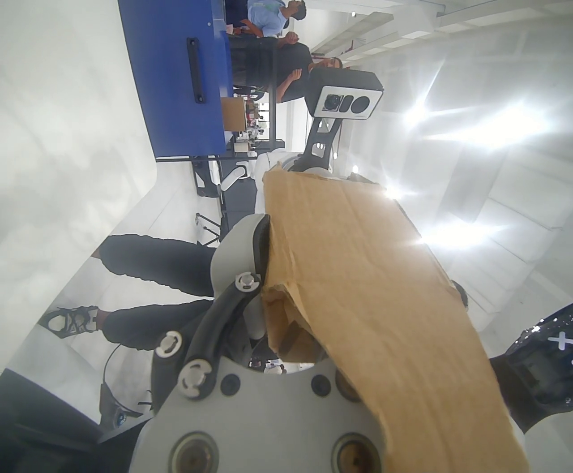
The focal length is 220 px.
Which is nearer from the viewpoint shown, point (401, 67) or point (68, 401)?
point (68, 401)

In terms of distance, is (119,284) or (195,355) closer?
(195,355)

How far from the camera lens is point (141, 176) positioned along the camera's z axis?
0.42m

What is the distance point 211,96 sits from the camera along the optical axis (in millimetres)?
549

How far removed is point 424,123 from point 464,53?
141.8 centimetres

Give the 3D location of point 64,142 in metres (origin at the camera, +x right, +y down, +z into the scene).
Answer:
(-0.258, -0.112, 0.239)

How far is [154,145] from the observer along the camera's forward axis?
1.929 ft

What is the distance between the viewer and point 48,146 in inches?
8.50

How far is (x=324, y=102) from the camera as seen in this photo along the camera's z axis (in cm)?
19.3

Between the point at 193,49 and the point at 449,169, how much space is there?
5.54m

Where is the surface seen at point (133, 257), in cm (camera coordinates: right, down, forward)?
(-59.7, 9.0, 86.4)

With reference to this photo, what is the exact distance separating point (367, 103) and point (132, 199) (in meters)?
0.41

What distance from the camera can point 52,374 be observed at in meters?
0.50

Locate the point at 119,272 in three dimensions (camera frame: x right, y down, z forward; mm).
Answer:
(-695, 158, 908)

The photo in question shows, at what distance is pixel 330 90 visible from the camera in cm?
18.4

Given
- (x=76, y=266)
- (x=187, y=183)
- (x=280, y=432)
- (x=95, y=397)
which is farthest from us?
(x=187, y=183)

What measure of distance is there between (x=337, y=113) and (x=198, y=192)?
350.2cm

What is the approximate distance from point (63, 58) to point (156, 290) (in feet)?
6.32

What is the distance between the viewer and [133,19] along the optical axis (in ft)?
1.44

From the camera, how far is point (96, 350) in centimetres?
108.3

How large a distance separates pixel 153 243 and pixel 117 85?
2.223ft

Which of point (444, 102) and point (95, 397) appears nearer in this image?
point (95, 397)

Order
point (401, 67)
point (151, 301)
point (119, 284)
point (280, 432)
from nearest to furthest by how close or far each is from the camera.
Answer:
point (280, 432)
point (119, 284)
point (151, 301)
point (401, 67)
